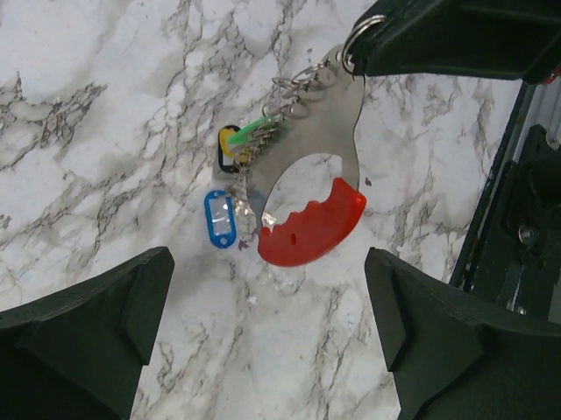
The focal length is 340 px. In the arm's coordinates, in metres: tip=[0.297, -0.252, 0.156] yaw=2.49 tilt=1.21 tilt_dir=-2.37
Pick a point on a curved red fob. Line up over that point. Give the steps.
Curved red fob: at (310, 232)
Where the gripper would land: (209, 286)
Error right in the image ≈ 0.020 m
Error up in the image ≈ 0.013 m
Image right, in the arm's axes = (cos(yaw), sin(yaw)) = (cos(2.49), sin(2.49)) = (-0.795, 0.606)
Image up, in the arm's axes = (-sin(yaw), cos(yaw)) = (-0.606, -0.795)
Move = error right · image right + error up · image up = 0.020 · (-0.795, 0.606) + 0.013 · (-0.606, -0.795) = (-0.024, 0.002) m
Goal = tip + move = (0.297, -0.252) + (-0.024, 0.002) = (0.273, -0.250) m
Distance to move = √((-0.024)² + 0.002²) = 0.024 m
Lined up to begin with (within 0.02 m)? 0.024 ≥ 0.02, so no
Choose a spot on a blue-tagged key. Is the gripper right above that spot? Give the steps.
Blue-tagged key: at (219, 209)
Where the gripper would land: (209, 286)
Error right in the image ≈ 0.003 m
Error up in the image ≈ 0.063 m
Image right, in the arm's axes = (cos(yaw), sin(yaw)) = (cos(2.49), sin(2.49)) = (-0.795, 0.606)
Image up, in the arm's axes = (-sin(yaw), cos(yaw)) = (-0.606, -0.795)
Move = error right · image right + error up · image up = 0.003 · (-0.795, 0.606) + 0.063 · (-0.606, -0.795) = (-0.041, -0.048) m
Goal = tip + move = (0.297, -0.252) + (-0.041, -0.048) = (0.256, -0.300) m
Distance to move = √((-0.041)² + (-0.048)²) = 0.063 m
Lined up (within 0.02 m)? 0.063 ≥ 0.02, so no
